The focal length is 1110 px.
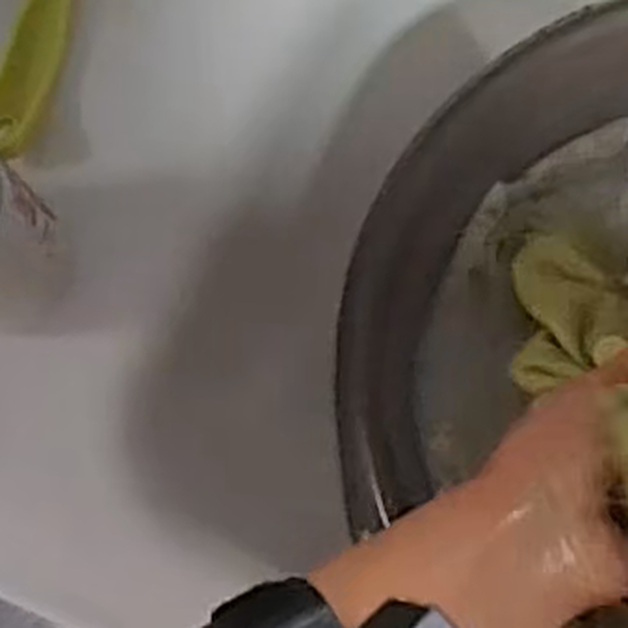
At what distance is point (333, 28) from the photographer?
1.890 ft

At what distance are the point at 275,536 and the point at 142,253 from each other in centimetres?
15.7

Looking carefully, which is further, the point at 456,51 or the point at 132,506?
the point at 456,51

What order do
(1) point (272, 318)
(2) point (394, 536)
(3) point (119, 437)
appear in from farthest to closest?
(1) point (272, 318)
(3) point (119, 437)
(2) point (394, 536)

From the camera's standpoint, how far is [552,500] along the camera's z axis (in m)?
0.368

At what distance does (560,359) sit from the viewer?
43.3 centimetres

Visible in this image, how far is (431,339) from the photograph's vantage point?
57.1cm

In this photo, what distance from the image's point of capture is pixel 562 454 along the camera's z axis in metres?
0.377

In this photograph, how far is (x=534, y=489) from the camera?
1.209ft

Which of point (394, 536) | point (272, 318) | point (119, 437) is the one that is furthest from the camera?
point (272, 318)

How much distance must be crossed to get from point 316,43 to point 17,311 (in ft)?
0.684

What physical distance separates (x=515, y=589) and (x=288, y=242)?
26.4 centimetres

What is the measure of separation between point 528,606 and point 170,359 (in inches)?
9.32

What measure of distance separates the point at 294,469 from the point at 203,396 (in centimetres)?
6.5

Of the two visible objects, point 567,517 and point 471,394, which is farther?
point 471,394

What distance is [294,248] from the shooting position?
0.575 meters

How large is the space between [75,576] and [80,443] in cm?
6.1

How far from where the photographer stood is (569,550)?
36.7 cm

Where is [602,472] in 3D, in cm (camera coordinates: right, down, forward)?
(10.0, 5.5, 37.9)

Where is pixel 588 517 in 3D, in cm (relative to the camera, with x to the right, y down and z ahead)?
(9.3, 6.9, 37.4)

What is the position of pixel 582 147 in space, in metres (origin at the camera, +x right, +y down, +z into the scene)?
(0.136, -0.084, 0.564)

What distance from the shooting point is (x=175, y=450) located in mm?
532

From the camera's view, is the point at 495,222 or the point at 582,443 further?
the point at 495,222
